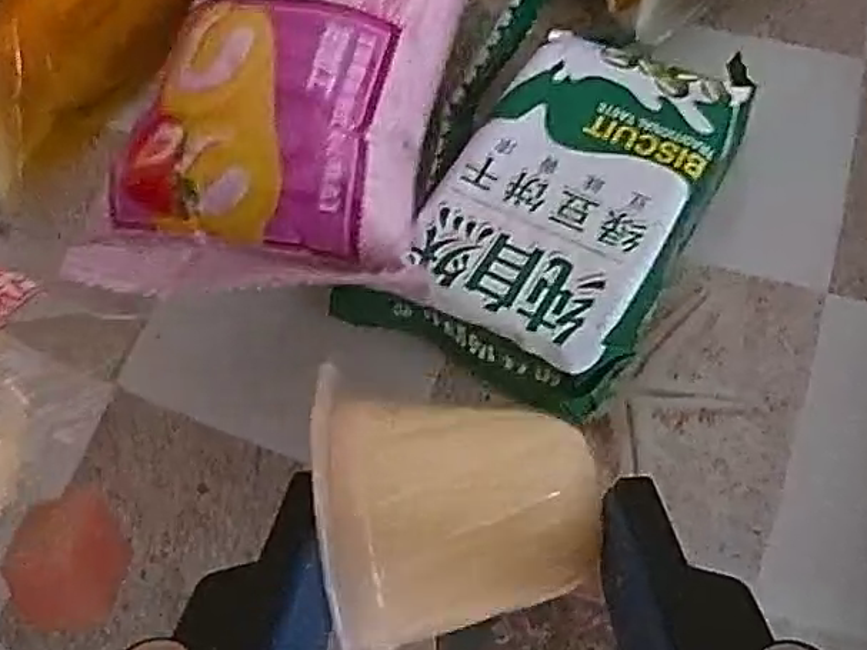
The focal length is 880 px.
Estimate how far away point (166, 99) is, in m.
0.139
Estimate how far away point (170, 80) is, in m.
0.141
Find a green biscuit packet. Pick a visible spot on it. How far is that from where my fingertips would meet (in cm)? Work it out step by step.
Where the fingertips would meet: at (468, 508), depth: about 12.9 cm
Green biscuit packet: at (573, 233), depth: about 14.6 cm
Ahead = object depth - fingertip depth = 14.6 - 12.9 = 1.7 cm
Right of the fingertips: about 1.8 cm
Down from the fingertips: about -4.2 cm
Straight-line distance = sqrt(ahead^2 + right^2 + down^2) = sqrt(1.7^2 + 1.8^2 + (-4.2)^2) = 4.9 cm
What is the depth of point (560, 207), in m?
0.149
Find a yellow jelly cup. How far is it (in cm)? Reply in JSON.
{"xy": [449, 472], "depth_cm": 11.4}
